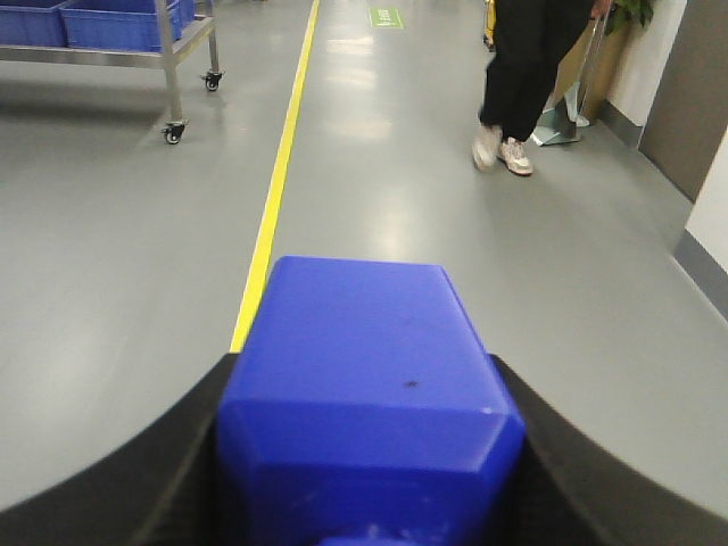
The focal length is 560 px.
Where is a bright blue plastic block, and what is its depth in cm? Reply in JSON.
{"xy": [370, 423], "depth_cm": 8.5}
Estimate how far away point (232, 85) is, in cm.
322.1
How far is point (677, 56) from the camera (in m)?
2.449
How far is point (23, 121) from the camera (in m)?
2.665
